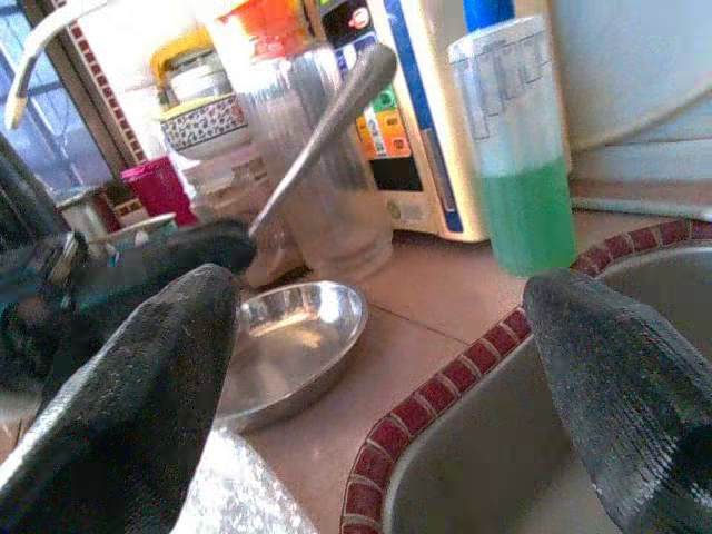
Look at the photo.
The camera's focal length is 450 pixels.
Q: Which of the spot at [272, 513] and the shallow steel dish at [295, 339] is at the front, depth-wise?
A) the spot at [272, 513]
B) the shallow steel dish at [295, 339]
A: A)
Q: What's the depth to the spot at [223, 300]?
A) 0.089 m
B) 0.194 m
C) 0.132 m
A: A)
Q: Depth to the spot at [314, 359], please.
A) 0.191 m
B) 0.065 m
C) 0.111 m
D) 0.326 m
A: D)
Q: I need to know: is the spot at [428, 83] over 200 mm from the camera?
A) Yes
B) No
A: A)
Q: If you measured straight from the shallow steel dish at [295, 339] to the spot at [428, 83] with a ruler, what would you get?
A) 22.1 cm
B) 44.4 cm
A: A)
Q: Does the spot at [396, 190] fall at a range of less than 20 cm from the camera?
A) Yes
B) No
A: B)
